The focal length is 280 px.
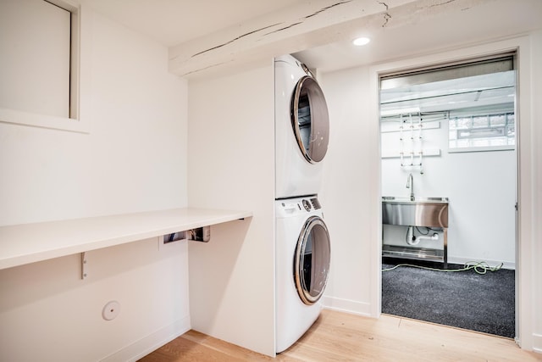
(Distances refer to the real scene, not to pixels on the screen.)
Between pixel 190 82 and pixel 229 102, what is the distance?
1.38ft

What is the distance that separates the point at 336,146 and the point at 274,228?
1053 mm

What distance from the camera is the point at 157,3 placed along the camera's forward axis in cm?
147

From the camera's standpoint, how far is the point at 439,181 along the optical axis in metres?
3.86

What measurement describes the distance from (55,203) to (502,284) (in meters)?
3.99

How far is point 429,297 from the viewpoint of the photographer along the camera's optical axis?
2.67 meters

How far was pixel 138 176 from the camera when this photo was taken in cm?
176

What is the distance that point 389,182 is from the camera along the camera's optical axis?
4.21 metres

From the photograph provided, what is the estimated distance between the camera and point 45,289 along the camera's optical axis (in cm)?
129

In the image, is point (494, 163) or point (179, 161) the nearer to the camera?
point (179, 161)

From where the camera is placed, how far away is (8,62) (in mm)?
1251

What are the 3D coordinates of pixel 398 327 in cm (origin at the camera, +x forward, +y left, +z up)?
(208, -94, -108)

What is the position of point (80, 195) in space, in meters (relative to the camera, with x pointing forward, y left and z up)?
(1.46, 0.99, -0.07)

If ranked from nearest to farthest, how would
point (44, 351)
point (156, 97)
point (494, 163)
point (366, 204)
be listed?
point (44, 351) < point (156, 97) < point (366, 204) < point (494, 163)

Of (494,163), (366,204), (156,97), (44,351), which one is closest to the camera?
(44,351)

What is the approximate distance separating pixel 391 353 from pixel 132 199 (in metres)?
1.87

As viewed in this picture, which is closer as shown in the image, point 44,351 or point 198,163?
point 44,351

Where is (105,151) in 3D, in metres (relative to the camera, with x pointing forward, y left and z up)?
(1.59, 0.93, 0.17)

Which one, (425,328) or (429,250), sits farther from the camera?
(429,250)

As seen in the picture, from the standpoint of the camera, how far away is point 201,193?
2.02 metres

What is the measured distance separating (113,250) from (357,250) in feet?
5.84

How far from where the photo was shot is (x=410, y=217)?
3.69 meters

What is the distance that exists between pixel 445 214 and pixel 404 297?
1.46m
